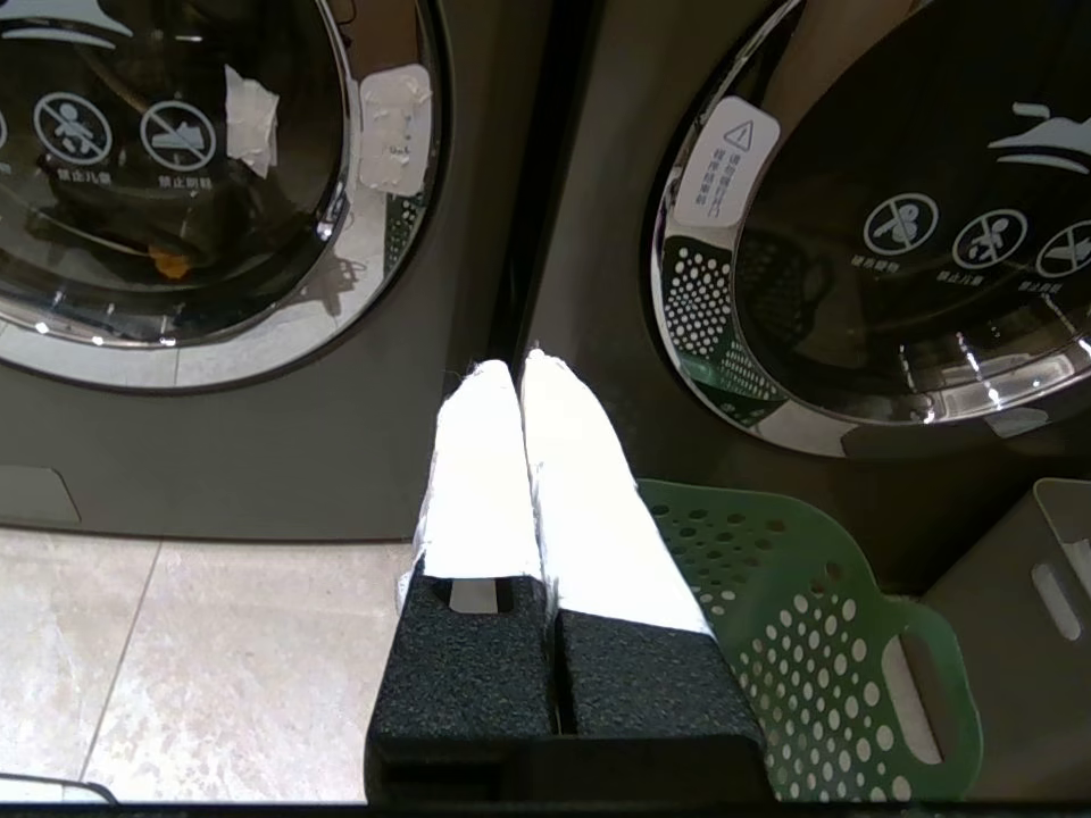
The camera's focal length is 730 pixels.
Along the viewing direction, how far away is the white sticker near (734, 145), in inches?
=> Depth: 20.1 in.
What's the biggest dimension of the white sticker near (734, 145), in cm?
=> Looks like 9.3 cm.
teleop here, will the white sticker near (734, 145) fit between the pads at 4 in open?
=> yes
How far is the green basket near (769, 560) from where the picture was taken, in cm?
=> Around 73.9 cm.
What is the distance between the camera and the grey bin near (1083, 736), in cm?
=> The depth is 69.0 cm.
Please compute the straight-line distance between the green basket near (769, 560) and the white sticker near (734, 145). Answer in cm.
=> My estimate is 42.6 cm.
